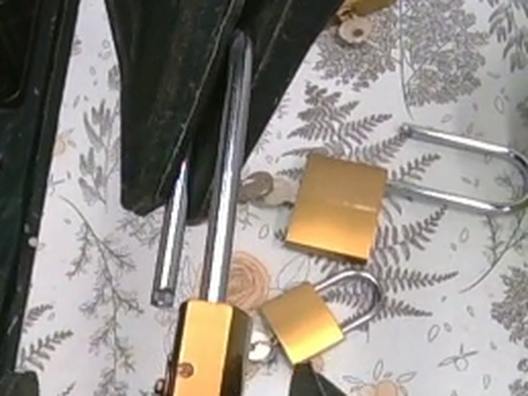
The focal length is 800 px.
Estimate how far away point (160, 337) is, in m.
0.43
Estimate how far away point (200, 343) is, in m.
0.12
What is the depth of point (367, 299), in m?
0.43
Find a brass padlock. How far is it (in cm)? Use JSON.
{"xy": [341, 194], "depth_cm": 43.4}
